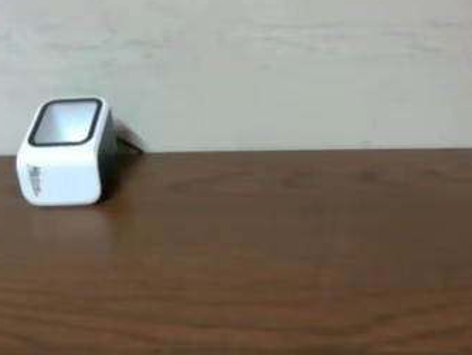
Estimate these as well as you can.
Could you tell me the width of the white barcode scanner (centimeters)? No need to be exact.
about 10 cm

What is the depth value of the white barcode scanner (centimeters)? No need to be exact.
about 48 cm

